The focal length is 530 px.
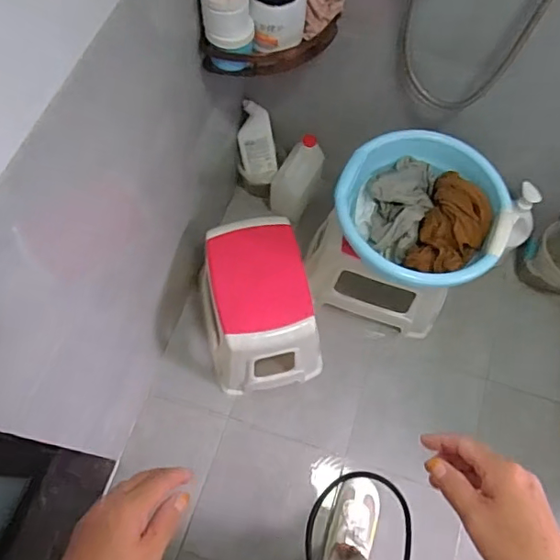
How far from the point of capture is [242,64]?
3.235 ft

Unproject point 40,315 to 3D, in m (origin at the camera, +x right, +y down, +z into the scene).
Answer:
(-0.335, 0.049, 0.756)

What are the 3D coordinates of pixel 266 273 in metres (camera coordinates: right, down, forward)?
(-0.028, -0.016, 1.156)

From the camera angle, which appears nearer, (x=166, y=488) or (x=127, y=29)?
(x=166, y=488)

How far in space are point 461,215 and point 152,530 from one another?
842 mm

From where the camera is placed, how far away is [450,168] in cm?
111.5

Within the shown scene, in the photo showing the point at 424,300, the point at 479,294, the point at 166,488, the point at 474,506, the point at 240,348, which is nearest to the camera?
the point at 474,506

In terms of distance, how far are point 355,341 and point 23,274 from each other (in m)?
0.92

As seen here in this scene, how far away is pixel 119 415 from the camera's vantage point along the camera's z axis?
3.975 ft

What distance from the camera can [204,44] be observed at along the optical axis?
962 mm

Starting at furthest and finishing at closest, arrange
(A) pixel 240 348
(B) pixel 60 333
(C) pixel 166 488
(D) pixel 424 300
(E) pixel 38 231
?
(D) pixel 424 300, (A) pixel 240 348, (B) pixel 60 333, (E) pixel 38 231, (C) pixel 166 488

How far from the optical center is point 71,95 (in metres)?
0.65

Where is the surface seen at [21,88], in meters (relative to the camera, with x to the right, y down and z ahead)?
(-0.274, -0.204, 0.561)

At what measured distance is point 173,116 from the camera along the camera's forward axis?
96.8cm

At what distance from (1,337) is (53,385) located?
0.20 m

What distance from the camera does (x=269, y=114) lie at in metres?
1.37

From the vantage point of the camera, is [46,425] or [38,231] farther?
[46,425]

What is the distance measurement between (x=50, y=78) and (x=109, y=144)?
193 millimetres

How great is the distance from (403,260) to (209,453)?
0.67 m

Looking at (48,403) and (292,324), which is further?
(292,324)

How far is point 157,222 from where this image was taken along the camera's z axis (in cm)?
106.3

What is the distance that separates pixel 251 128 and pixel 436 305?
0.67 metres

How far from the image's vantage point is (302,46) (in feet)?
3.31
